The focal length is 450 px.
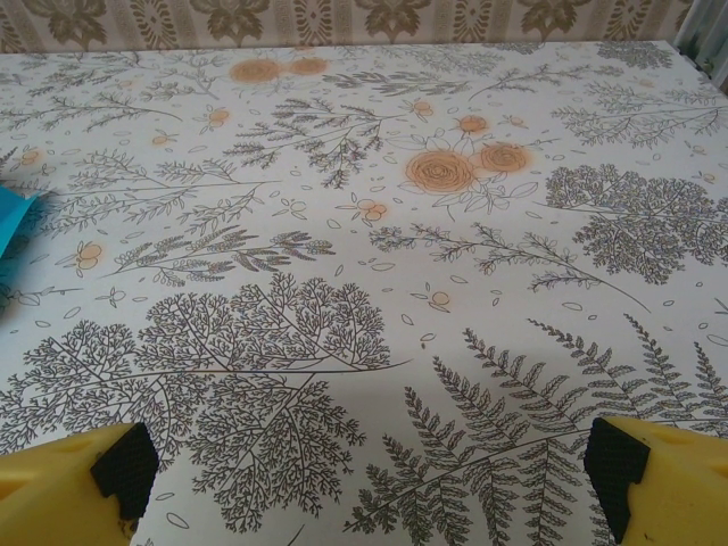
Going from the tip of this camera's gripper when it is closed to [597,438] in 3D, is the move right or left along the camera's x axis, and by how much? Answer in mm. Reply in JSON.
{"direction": "right", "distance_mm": 46}

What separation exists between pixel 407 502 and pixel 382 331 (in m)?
0.07

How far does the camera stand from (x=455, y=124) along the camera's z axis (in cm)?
29.3

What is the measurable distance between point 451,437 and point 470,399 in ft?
0.06

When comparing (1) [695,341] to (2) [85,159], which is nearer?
(1) [695,341]

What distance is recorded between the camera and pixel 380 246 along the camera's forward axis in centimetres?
22.4

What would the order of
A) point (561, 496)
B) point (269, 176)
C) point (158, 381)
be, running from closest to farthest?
point (561, 496), point (158, 381), point (269, 176)

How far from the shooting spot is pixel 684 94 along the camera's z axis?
12.45 inches

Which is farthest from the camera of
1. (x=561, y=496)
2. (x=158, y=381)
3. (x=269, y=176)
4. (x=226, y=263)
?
(x=269, y=176)

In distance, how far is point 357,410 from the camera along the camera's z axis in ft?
0.56

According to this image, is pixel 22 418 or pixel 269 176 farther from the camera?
pixel 269 176

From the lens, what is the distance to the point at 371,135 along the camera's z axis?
28.6cm

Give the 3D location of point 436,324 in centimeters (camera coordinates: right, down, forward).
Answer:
(3.0, 2.3, 19.4)

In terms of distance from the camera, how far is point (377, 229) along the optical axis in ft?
0.76

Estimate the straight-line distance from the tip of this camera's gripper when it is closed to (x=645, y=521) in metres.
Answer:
0.05

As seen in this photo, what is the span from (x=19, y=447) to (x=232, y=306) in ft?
0.30

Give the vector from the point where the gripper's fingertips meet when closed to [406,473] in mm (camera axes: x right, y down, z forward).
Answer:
(13, 35, 61)

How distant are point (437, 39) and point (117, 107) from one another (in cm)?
27.9

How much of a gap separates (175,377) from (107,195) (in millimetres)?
133

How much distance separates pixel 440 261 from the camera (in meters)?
0.22

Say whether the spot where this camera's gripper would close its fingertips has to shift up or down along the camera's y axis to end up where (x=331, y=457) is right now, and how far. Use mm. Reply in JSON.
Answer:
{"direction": "down", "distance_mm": 30}

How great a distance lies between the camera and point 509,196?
24.7 cm

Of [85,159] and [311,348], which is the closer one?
[311,348]

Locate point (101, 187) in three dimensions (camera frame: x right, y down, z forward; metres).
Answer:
(-0.155, -0.050, 0.256)

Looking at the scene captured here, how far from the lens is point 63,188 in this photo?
256 mm

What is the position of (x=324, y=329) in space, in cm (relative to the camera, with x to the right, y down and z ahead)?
(-1.8, 2.5, 19.3)

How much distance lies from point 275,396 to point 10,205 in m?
0.18
